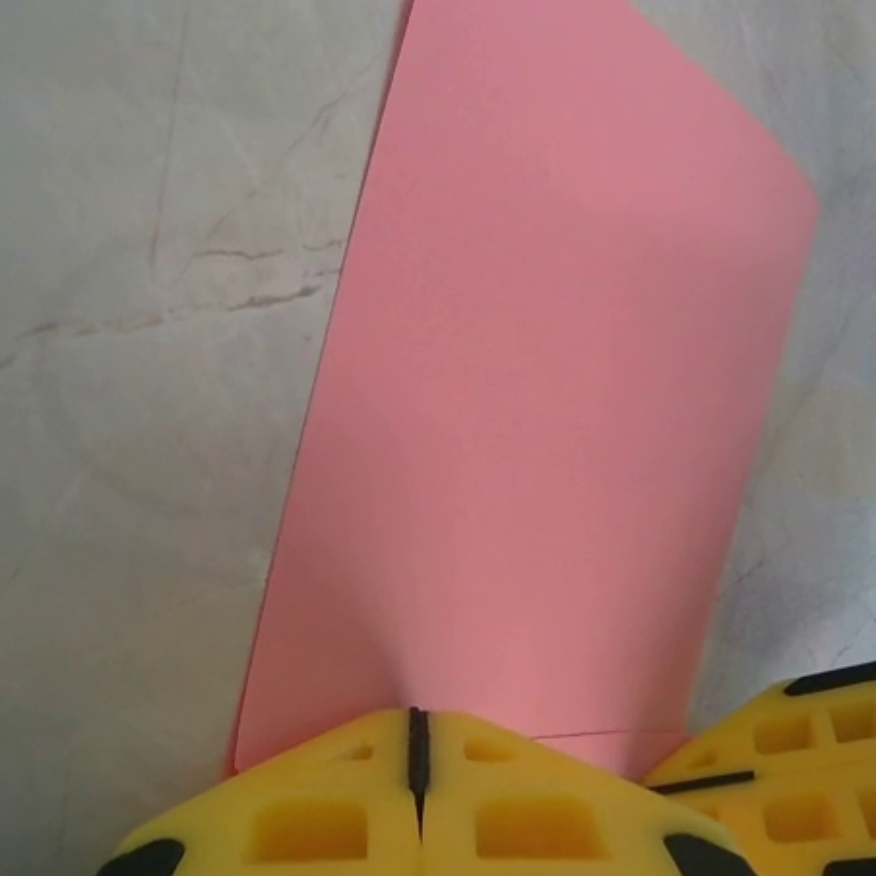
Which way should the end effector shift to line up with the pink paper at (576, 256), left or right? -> right
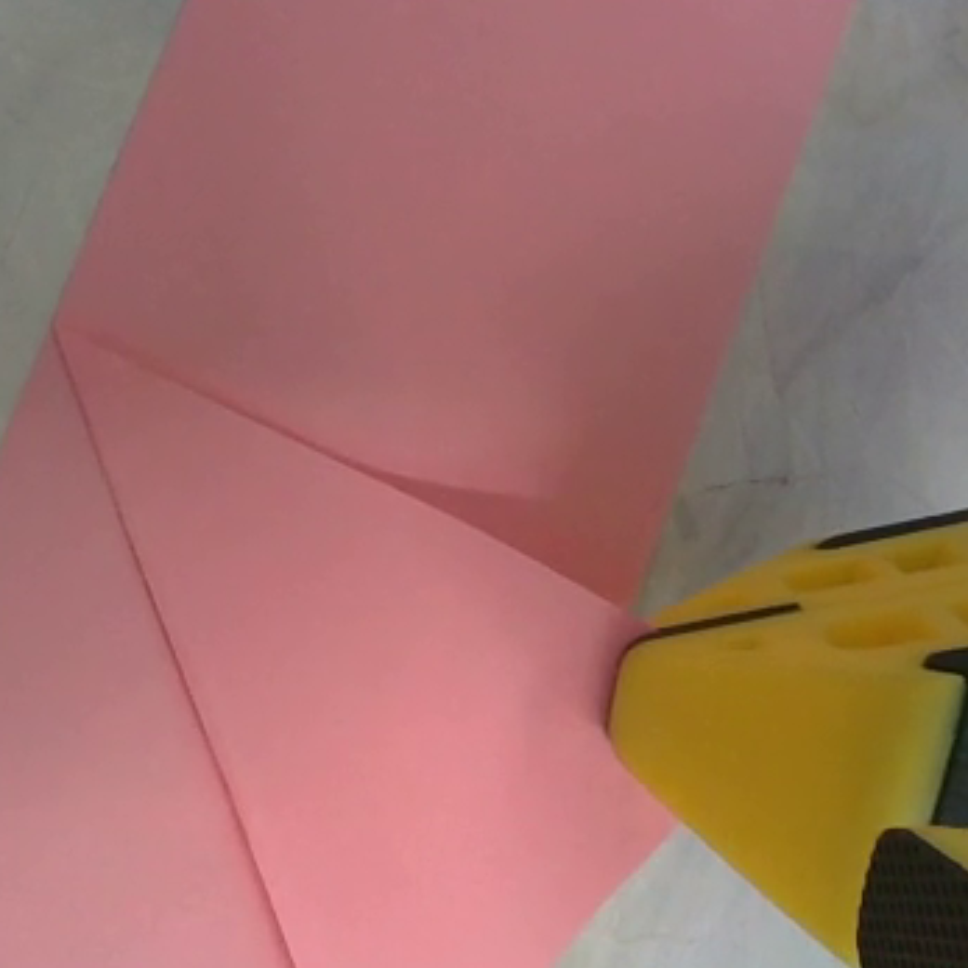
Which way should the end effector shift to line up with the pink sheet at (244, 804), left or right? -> left
